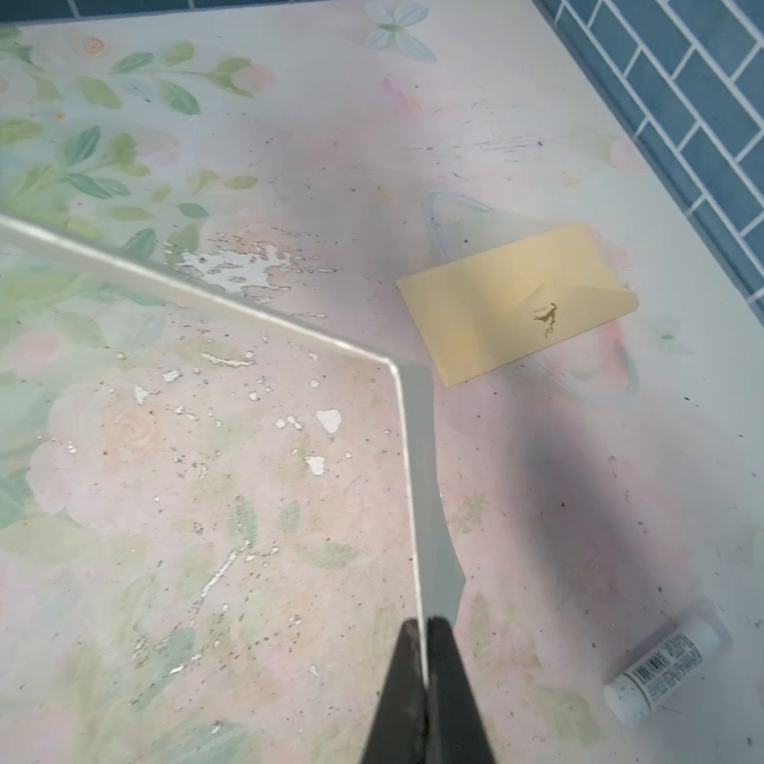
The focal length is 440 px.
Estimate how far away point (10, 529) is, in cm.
29.4
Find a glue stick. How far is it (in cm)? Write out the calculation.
Pixel: (691, 647)
Edge pixels: (613, 711), (715, 628)
Apparent span = √((715 − 613)² + (711 − 628)²) = 132 px
Real span ≈ 9.5 cm
Depth = focal length × real span ÷ apparent span = 440 × 9.5 ÷ 132 = 31.7 cm
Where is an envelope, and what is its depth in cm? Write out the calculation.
Pixel: (502, 302)
Edge pixels: (498, 247), (540, 348)
Apparent span = √((540 − 498)² + (348 − 247)²) = 109 px
Real span ≈ 10.9 cm
Depth = focal length × real span ÷ apparent span = 440 × 10.9 ÷ 109 = 44.0 cm
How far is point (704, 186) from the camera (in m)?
0.530
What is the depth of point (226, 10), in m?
0.513
